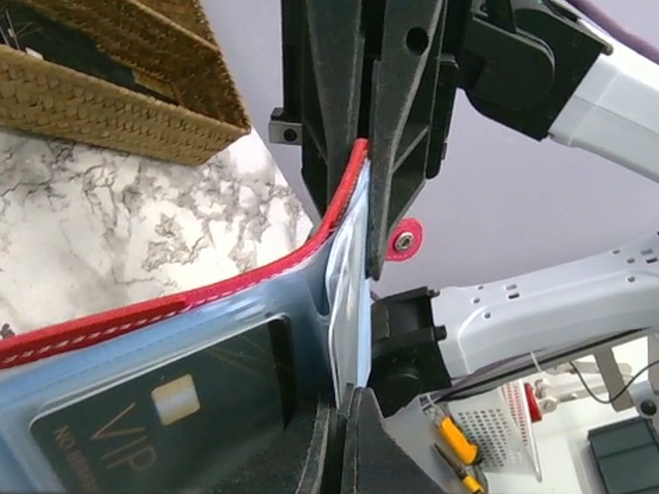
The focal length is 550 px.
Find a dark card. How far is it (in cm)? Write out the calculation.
Position in the image: (178, 424)
Endpoints: (58, 475), (292, 382)
Apparent size = sqrt((292 - 58)^2 + (475 - 382)^2) = 252 px
Actual size: about 5.1 cm
Depth = focal length * actual size / apparent size = 550 * 5.1 / 252 = 11.1 cm
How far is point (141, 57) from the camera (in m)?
0.437
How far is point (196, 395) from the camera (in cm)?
11.7
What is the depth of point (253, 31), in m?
0.619
